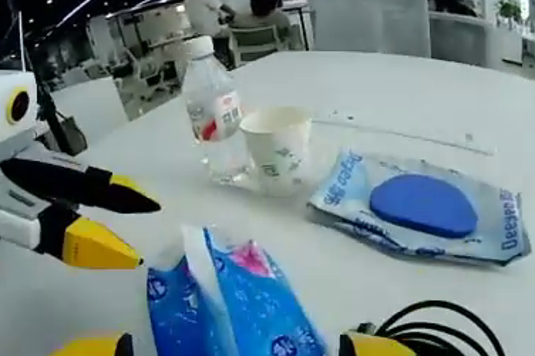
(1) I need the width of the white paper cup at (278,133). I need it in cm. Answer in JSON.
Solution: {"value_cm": 6.1}
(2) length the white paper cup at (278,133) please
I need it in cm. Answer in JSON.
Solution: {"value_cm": 10.1}
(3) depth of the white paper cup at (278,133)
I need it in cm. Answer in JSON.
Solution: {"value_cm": 28.5}
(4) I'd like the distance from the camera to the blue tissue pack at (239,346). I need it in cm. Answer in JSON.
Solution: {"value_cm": 16.0}
